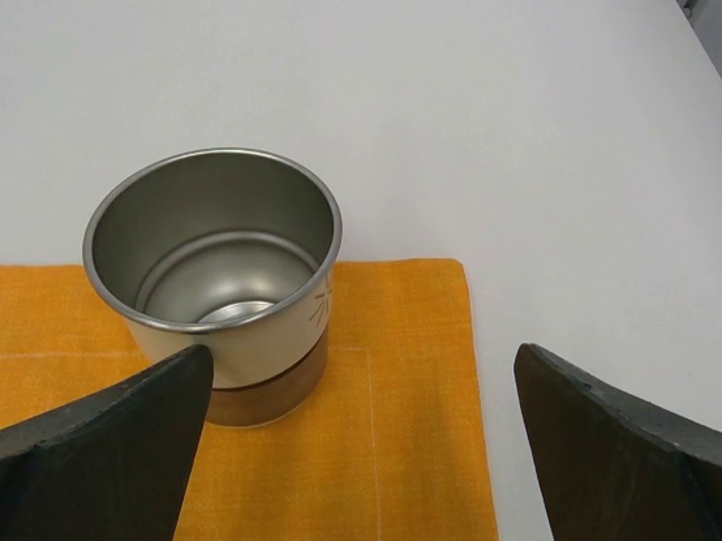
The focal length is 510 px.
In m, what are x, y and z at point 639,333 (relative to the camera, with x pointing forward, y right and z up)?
(0.240, 0.135, -0.030)

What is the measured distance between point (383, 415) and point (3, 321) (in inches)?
6.91

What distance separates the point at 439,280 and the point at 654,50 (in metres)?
0.271

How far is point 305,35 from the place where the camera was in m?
0.361

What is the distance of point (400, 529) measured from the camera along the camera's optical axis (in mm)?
188

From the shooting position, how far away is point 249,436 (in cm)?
20.6

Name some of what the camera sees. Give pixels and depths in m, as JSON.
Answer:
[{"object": "empty metal cup", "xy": [214, 278], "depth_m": 0.203}]

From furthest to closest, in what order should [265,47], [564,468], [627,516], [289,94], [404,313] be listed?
1. [265,47]
2. [289,94]
3. [404,313]
4. [564,468]
5. [627,516]

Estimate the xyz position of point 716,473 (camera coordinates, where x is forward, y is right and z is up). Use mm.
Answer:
(63, 46, -26)

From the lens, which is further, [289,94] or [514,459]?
[289,94]

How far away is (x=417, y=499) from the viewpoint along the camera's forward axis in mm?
195

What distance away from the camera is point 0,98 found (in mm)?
314

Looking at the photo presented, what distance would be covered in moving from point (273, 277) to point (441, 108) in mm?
180

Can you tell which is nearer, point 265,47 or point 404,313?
point 404,313

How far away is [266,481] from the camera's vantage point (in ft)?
0.645

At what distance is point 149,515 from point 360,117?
259 millimetres

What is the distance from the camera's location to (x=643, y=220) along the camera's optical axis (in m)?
0.280

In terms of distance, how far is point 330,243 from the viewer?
17.5cm
